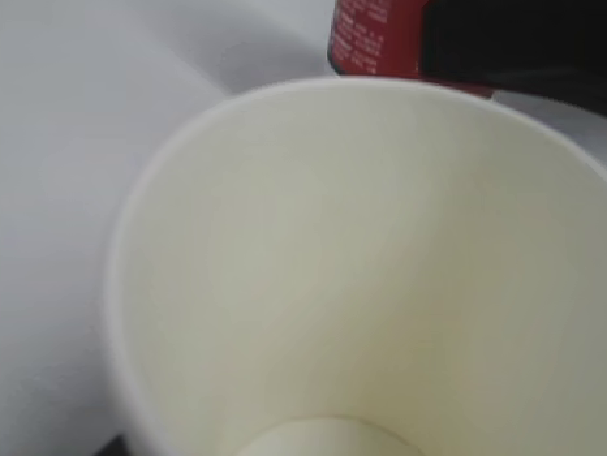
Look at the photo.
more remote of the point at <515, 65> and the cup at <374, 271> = The point at <515, 65>.
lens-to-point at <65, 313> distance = 158 millimetres.
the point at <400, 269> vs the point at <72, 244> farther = The point at <72, 244>.
